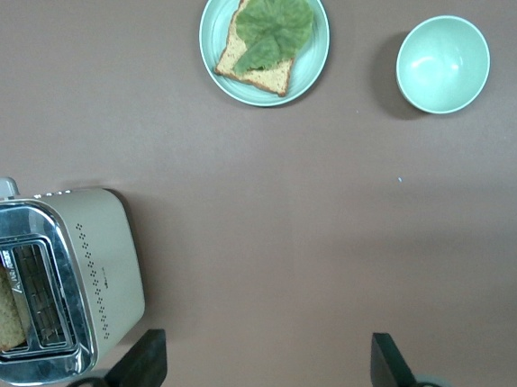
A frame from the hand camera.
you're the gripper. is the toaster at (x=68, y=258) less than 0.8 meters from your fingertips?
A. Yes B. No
A
